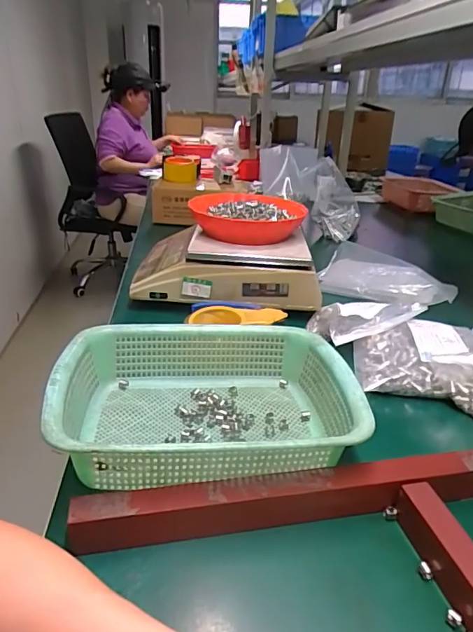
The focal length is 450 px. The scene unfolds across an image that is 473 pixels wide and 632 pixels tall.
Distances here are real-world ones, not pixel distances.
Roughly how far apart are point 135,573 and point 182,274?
47.1cm

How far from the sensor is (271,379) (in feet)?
1.904

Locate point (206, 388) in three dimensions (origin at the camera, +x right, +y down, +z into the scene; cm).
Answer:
(-3.8, 9.0, 55.7)

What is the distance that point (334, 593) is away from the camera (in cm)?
34.3

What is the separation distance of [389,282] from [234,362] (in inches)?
16.90

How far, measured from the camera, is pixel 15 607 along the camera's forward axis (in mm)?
265

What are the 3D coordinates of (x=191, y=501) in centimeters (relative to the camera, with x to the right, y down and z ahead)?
(-3.7, 15.1, 36.6)

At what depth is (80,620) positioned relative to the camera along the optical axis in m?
0.261

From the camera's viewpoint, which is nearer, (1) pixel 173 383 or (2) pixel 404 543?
(2) pixel 404 543

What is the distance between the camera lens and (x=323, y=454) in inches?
15.87

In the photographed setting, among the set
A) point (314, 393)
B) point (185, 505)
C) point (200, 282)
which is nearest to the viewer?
point (185, 505)

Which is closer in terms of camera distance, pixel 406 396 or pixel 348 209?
pixel 406 396

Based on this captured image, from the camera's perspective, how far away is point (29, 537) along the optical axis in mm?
311

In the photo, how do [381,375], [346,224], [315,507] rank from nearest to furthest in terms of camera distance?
[315,507] → [381,375] → [346,224]

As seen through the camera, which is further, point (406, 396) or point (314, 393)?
point (406, 396)

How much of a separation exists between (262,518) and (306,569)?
0.052m

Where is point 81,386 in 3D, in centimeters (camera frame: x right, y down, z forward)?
(-16.1, 7.3, 46.8)

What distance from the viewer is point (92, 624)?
25.9cm

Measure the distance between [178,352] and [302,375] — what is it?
157mm

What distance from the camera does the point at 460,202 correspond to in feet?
4.697

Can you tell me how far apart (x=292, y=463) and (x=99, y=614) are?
0.632 feet

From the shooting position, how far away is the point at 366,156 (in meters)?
2.444

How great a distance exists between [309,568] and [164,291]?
0.496 m
